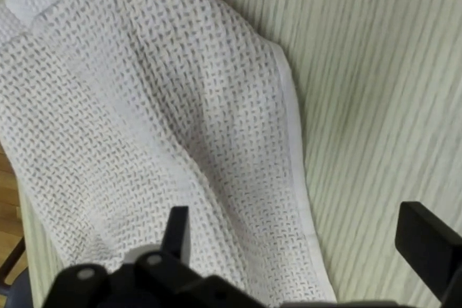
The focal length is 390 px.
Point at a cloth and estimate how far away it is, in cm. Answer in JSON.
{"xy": [134, 88], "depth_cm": 18.5}
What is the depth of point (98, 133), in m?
0.23
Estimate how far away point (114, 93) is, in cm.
19.4
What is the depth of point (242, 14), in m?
0.19
